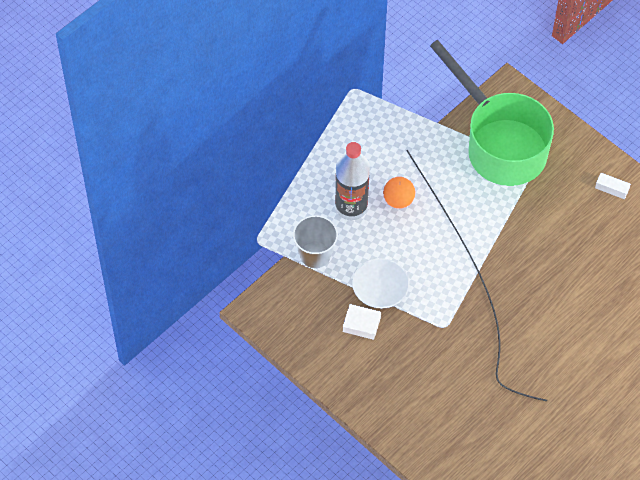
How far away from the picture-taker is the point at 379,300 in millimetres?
3677

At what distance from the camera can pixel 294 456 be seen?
4296mm

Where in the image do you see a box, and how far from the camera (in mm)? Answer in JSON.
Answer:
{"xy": [361, 321], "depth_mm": 3633}

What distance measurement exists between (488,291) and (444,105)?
3.923 ft

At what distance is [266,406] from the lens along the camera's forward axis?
4.361 metres

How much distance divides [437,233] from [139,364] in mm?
985

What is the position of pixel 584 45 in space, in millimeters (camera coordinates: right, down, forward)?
(700, -515, 4904)

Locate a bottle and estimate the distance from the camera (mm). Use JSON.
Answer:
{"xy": [352, 183], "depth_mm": 3656}

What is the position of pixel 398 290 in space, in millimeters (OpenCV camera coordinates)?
(156, 101, 3687)

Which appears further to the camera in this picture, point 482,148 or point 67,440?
point 67,440

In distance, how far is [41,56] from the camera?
15.997 feet

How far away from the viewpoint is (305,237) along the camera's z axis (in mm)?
3725

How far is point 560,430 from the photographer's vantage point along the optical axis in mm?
3542

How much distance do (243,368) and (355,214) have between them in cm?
78.7

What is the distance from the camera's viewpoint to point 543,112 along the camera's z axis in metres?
3.815

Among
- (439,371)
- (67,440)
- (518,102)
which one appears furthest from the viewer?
(67,440)

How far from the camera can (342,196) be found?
3710 millimetres

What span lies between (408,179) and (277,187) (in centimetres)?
70.2
